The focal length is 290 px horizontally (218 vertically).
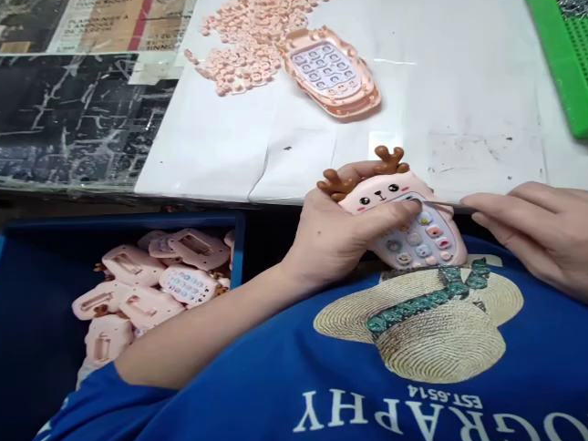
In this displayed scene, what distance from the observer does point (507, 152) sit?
0.723 feet

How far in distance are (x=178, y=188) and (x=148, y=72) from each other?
195 mm

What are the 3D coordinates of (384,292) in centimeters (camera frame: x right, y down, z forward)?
(6.1, 6.2, 19.3)

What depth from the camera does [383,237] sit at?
205 millimetres

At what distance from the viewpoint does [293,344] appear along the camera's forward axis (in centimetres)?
17.4

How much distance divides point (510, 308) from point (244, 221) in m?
0.36

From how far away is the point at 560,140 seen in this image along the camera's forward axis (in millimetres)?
208

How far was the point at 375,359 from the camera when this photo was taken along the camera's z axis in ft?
0.49

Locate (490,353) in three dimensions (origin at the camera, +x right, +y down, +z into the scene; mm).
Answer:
(97, 87, 140)

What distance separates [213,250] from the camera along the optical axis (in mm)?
599

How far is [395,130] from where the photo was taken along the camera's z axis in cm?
25.4

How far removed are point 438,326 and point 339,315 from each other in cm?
5.6

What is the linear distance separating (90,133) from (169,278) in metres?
0.37

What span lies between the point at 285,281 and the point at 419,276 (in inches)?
3.71

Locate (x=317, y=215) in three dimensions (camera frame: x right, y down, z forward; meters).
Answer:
(0.017, -0.005, 0.205)

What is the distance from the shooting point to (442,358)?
0.15 meters

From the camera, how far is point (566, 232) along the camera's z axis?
0.12 meters

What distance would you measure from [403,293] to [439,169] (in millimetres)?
145
